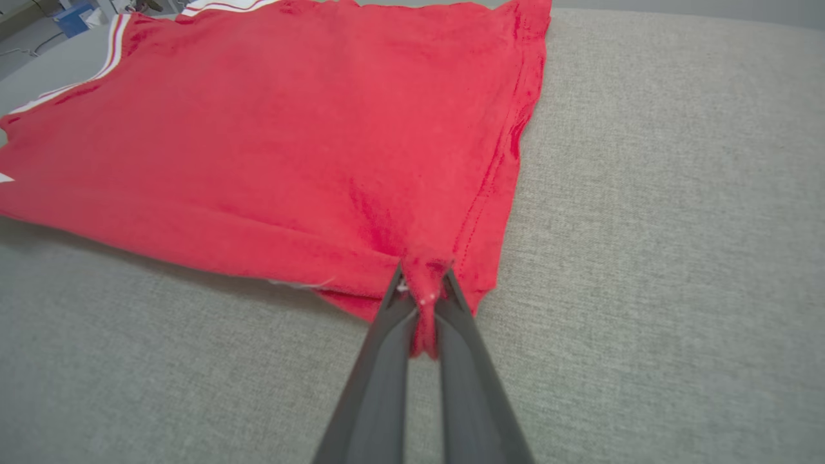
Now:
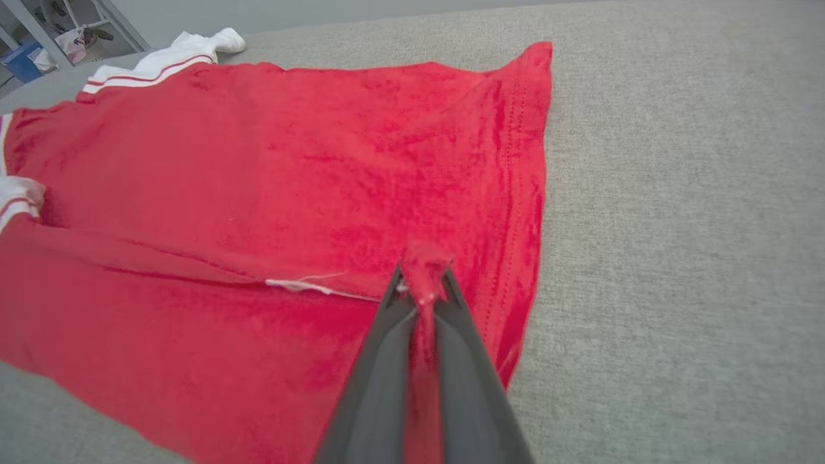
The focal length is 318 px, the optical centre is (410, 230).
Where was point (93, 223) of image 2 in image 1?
[182, 119]
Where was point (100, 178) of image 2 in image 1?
[188, 89]
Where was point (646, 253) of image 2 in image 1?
[642, 172]
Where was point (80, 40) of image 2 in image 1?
[131, 7]
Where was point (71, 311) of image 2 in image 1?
[161, 179]
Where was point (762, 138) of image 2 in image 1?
[744, 110]
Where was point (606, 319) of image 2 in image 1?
[607, 210]
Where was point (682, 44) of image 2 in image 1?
[689, 43]
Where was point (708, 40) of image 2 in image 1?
[711, 42]
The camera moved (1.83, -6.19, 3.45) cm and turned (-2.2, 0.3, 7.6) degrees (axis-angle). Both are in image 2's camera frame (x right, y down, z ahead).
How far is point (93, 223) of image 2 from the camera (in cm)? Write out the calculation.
Same point in image 1: (182, 119)
Lens distortion: too large to triangulate
Estimated depth ≈ 18.8 cm
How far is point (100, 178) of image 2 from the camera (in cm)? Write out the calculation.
Same point in image 1: (188, 89)
Lens distortion: too large to triangulate
Estimated depth ≈ 20.8 cm
